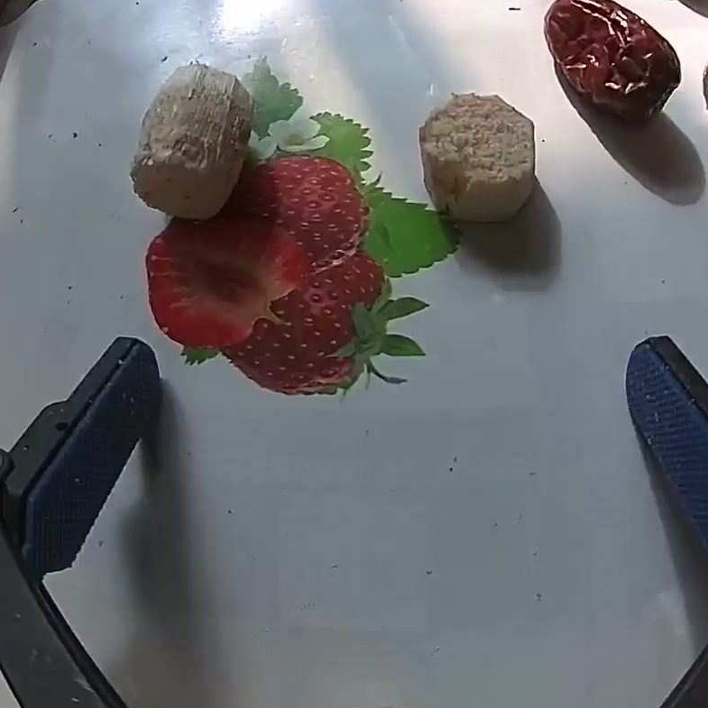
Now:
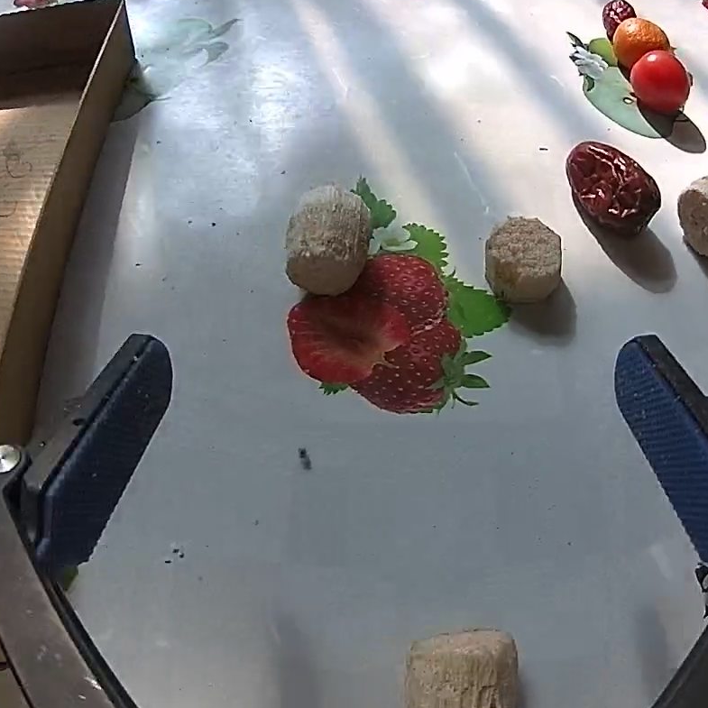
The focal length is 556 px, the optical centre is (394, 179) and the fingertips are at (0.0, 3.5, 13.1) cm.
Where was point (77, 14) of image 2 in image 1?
out of view
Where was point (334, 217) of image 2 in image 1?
[189, 107]
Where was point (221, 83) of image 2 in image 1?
out of view
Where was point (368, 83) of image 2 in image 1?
out of view
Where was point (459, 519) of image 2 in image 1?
[373, 559]
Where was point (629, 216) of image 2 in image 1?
[636, 92]
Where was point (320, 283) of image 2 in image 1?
[180, 202]
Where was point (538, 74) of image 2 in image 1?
out of view
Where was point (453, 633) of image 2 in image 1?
out of view
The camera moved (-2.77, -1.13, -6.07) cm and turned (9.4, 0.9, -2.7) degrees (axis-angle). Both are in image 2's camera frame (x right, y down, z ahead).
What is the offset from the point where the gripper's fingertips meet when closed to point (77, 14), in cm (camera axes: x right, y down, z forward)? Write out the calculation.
In image 1: out of view, so can't triangulate
Estimated depth ≈ 25.4 cm
Right of the camera ≈ -17.0 cm
Down from the camera ≈ -8.9 cm
From the fingertips = (right, down, depth) - fingertips = (-17.0, -8.9, 25.4) - (0.0, 3.5, 13.1) = (-17.0, -12.4, 12.3) cm
Would closing now pinch that exact spot? no
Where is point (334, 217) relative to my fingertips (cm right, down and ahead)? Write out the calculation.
In image 1: (189, 107)
Lens distortion: small
With the camera's turn undone = (189, 107) rotated by (-9.4, -0.9, 2.7) degrees = (182, 189)
Parallax in x = 182 - 334 = -152 px
Pixels from centre = 182 - 394 = -212 px
Depth = (focal length · move right - pixels from centre · move ahead) / parallax = (556 · (-2.77) - (-212) · (-6.07)) / (-152) = (-1540.12 - 1286.84) / (-152) = -2826.96 / (-152) = 18.6 cm
Right of the camera = (x - centre x) · depth / focal length = (334 - 394) · 18.6 / 556 = -2.0 cm
Down from the camera = (y - centre y) · depth / focal length = (217 - 179) · 18.6 / 556 = 1.3 cm
From the fingertips = (right, down, depth) - fingertips = (-2.0, 1.3, 18.6) - (0.0, 3.5, 13.1) = (-2.0, -2.2, 5.5) cm
Would closing now pinch that exact spot? no
